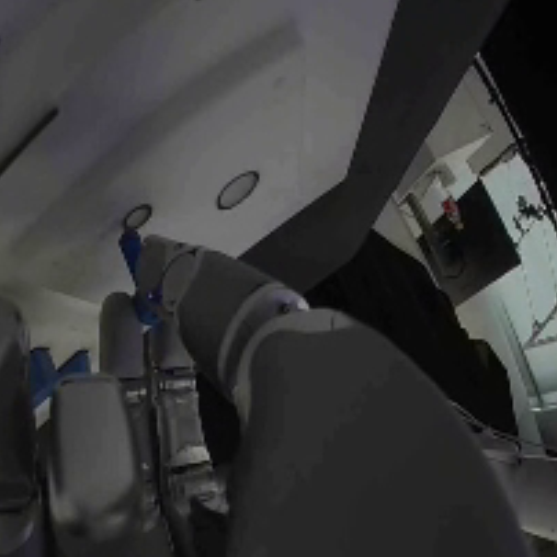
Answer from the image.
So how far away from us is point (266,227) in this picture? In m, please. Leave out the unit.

0.246

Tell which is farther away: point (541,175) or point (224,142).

point (541,175)

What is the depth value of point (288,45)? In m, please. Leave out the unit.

0.115

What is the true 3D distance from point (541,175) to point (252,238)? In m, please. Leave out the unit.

1.269

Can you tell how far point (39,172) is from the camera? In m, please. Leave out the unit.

0.088

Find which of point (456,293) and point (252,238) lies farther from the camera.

point (456,293)

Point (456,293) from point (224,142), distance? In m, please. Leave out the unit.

1.712

